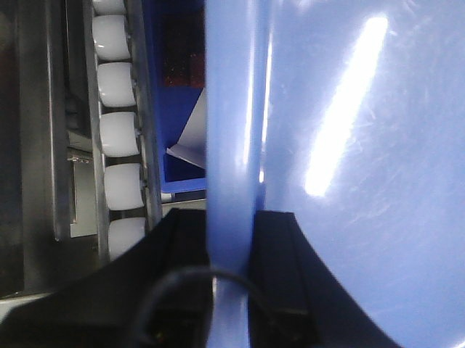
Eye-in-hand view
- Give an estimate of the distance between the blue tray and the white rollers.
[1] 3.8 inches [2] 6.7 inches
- [2]
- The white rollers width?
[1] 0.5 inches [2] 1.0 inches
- [2]
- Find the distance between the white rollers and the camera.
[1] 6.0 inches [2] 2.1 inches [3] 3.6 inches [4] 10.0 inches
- [4]
